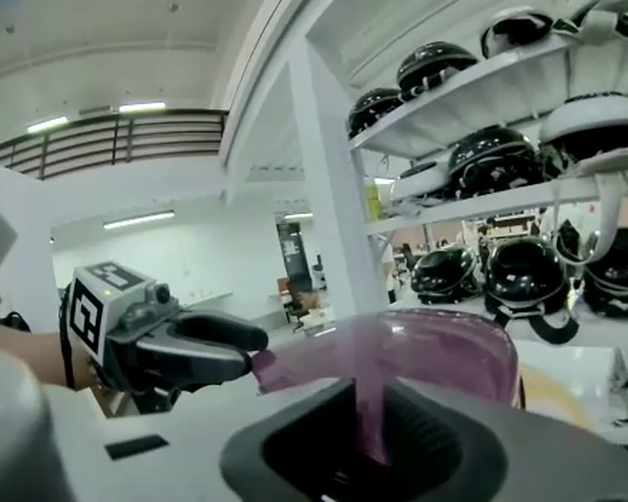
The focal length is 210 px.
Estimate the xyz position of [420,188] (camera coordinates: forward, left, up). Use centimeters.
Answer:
(73.7, -39.1, 24.5)

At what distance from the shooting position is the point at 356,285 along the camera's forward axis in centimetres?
101.0

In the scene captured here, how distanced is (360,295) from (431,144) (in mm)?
940

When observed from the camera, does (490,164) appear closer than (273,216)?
Yes

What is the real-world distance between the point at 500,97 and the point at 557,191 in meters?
0.51

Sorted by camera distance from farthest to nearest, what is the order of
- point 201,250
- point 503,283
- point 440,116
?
1. point 201,250
2. point 440,116
3. point 503,283

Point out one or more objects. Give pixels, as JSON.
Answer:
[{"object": "lid", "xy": [406, 360]}]

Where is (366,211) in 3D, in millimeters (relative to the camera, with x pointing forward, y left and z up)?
(1007, -243, 191)

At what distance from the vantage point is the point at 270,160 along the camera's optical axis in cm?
327.4

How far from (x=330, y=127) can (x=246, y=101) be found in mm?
1423

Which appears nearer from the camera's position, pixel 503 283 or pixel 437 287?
pixel 503 283

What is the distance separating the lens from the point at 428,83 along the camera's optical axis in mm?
555

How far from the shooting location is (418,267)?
0.98 metres

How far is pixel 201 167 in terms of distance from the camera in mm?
3144

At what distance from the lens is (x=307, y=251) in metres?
7.40

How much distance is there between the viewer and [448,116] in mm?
724

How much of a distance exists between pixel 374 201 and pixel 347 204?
133 mm

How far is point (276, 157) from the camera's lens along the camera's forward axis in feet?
10.54
